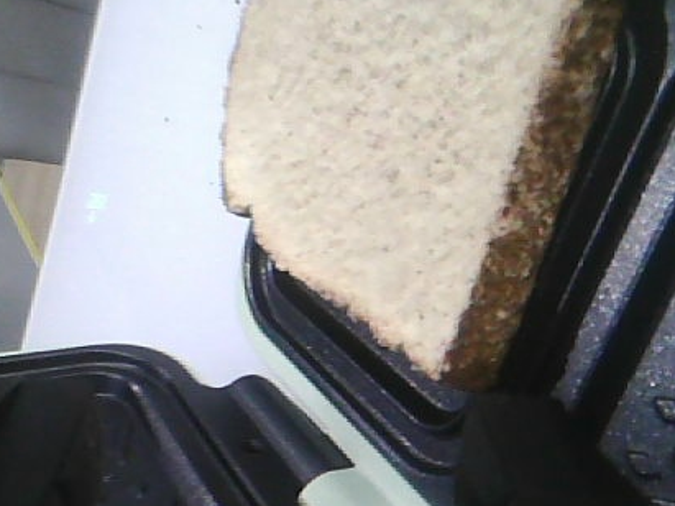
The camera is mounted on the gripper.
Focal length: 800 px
Seen from the camera, pixel 13,482 lies at a depth of 8.8cm.
Measured point to point, pixel 13,482 and pixel 544,286 are 12.9cm apart.
The distance from the camera to pixel 155,10 is 49.6cm.
Along the camera's viewing axis, pixel 537,181 is 18.1cm out.
The Euclidean distance from pixel 560,317 to pixel 537,181 measures 3.0cm.
The distance between the lens and pixel 560,317 is 18.1cm.
